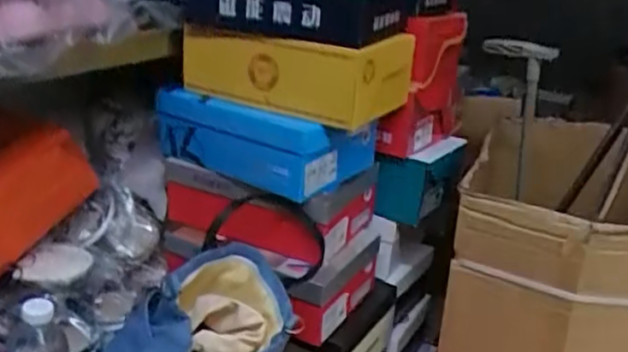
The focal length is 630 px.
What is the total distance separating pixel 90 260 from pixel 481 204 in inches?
23.61

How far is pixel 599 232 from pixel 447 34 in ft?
1.329

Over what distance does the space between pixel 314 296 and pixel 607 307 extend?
417 mm

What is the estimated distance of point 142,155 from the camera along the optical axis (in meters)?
1.174

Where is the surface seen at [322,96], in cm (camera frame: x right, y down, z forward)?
(1.3, -12.4, 99.5)

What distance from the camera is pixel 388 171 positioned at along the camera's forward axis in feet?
3.569

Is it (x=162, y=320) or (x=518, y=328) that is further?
(x=518, y=328)

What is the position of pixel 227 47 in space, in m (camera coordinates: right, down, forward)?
(-0.139, -0.206, 1.015)

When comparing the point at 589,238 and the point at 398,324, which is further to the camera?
the point at 398,324

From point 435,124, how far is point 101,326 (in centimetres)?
70.7

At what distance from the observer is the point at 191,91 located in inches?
41.92

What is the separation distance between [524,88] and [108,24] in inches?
32.74

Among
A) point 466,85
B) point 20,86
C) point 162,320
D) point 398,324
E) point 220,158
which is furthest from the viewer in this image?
point 466,85

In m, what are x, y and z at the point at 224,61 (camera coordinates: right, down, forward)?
(-0.144, -0.184, 1.019)

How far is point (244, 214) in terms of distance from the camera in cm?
102.8

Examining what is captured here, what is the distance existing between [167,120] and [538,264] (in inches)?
25.71

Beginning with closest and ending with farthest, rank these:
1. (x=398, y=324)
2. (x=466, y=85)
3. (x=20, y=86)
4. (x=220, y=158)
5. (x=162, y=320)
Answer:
1. (x=162, y=320)
2. (x=20, y=86)
3. (x=220, y=158)
4. (x=398, y=324)
5. (x=466, y=85)

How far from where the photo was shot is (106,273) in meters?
1.051

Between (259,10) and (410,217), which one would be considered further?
(410,217)

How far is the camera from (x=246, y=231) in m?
1.036

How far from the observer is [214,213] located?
1067 mm

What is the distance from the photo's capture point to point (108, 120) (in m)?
1.201

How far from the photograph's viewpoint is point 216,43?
1.024 m
